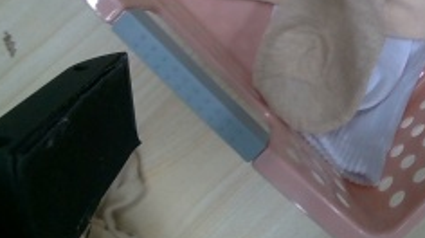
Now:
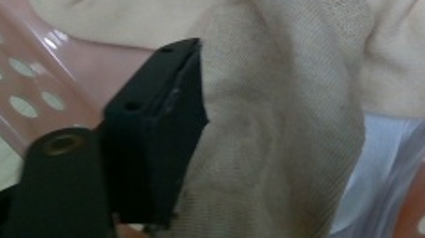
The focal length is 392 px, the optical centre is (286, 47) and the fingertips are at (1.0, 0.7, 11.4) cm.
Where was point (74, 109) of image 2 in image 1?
[204, 35]
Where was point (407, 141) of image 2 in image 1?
[414, 54]
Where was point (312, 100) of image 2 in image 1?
[356, 22]
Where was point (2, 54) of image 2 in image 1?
[161, 1]
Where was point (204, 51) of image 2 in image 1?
out of view
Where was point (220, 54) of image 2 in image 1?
out of view
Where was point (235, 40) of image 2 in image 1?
out of view
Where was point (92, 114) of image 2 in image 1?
[214, 39]
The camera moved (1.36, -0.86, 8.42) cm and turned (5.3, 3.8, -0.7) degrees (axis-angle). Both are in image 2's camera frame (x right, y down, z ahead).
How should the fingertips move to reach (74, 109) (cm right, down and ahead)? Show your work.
Match in image 1: (204, 35)
Lens distortion: small
Corrected for the turn = (204, 35) rotated by (-5.3, -3.8, 0.7) degrees = (176, 70)
Parallax in x = 176 - 74 = 102 px
Pixels from centre = 176 - 286 = -110 px
Depth = (focal length * move right - pixels from centre * move ahead) / parallax = (392 * 1.36 - (-110) * 8.42) / 102 = (533.12 - (-926.2)) / 102 = 1459.32 / 102 = 14.3 cm
Right of the camera = (x - centre x) * depth / focal length = (74 - 286) * 14.3 / 392 = -7.7 cm
Down from the camera = (y - centre y) * depth / focal length = (109 - 47) * 14.3 / 392 = 2.3 cm
From the fingertips = (right, down, depth) - fingertips = (-7.7, 2.3, 14.3) - (1.0, 0.7, 11.4) = (-8.7, 1.6, 2.9) cm
Between the fingers? no
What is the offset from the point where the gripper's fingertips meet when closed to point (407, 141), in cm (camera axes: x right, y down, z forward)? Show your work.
Match in image 1: (414, 54)
Lens distortion: small
Corrected for the turn = (414, 54) rotated by (-5.3, -3.8, 0.7) degrees = (386, 91)
Parallax in y = 91 - 141 = -50 px
Pixels from centre = 91 - 47 = 44 px
Depth = (focal length * move down - pixels from centre * move ahead) / parallax = (392 * (-0.86) - 44 * 8.42) / (-50) = (-337.12 - 370.48) / (-50) = -707.6 / (-50) = 14.2 cm
Right of the camera = (x - centre x) * depth / focal length = (407 - 286) * 14.2 / 392 = 4.4 cm
Down from the camera = (y - centre y) * depth / focal length = (141 - 47) * 14.2 / 392 = 3.4 cm
From the fingertips = (right, down, depth) - fingertips = (4.4, 3.4, 14.2) - (1.0, 0.7, 11.4) = (3.4, 2.7, 2.8) cm
Between the fingers? no
